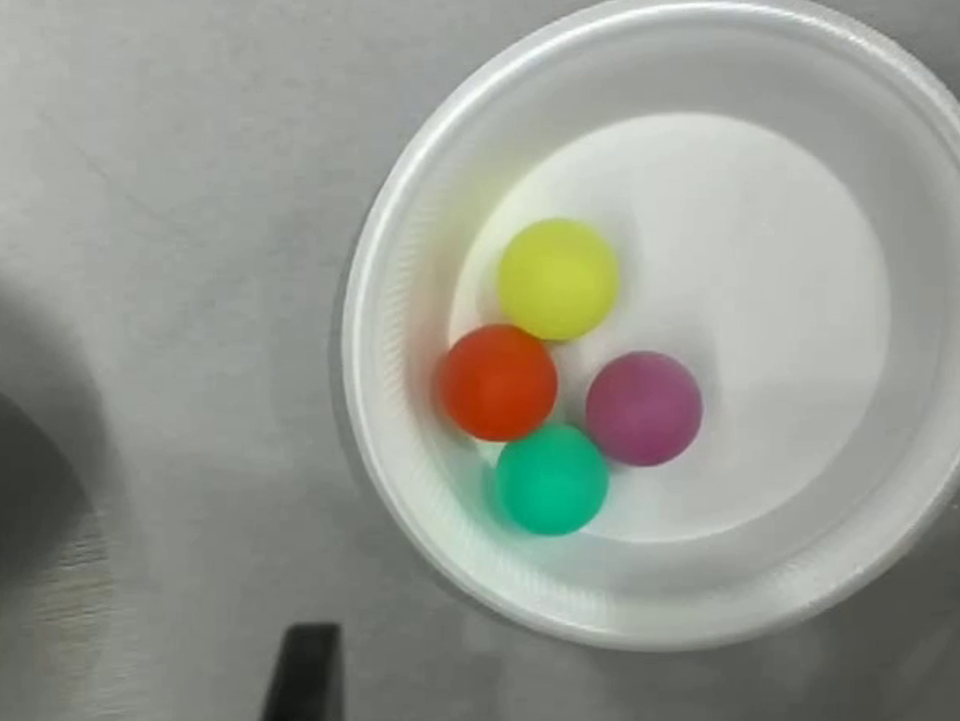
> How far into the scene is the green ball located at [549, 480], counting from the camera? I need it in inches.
15.5 inches
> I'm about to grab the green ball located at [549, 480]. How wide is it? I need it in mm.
40 millimetres
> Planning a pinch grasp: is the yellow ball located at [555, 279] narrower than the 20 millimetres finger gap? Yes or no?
no
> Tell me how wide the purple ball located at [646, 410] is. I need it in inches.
1.5 inches
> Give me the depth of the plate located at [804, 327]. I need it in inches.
16.2 inches
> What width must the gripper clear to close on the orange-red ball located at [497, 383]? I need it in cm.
3.9 centimetres
